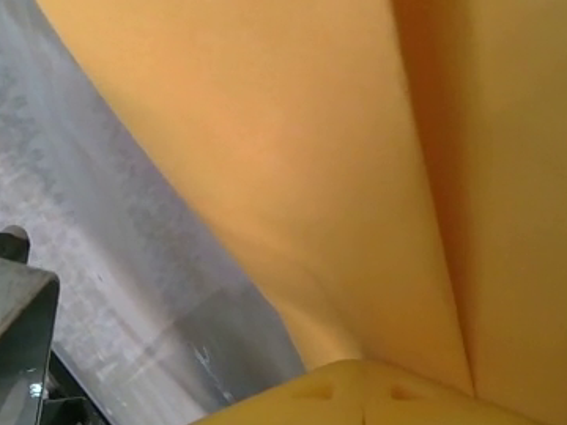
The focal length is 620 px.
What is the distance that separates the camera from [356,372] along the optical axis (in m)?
0.085

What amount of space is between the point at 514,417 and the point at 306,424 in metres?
0.024

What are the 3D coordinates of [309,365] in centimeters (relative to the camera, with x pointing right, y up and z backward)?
(0.5, -2.7, -11.4)

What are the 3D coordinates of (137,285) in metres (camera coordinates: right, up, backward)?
(-0.043, -0.021, -0.194)

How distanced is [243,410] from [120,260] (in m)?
0.126

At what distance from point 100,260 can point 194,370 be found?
55mm

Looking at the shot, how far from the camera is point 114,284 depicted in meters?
0.221

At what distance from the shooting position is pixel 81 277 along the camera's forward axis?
267mm

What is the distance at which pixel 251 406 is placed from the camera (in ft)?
0.255

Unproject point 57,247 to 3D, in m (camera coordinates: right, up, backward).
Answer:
(-0.093, -0.014, -0.274)

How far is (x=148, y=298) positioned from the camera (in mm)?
190

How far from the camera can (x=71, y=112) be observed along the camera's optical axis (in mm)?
158

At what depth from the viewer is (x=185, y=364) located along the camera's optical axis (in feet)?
0.646

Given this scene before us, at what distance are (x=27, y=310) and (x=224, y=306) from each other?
4.9cm

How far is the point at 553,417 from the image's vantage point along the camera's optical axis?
7.4 cm

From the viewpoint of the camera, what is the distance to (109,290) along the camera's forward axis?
0.231 meters
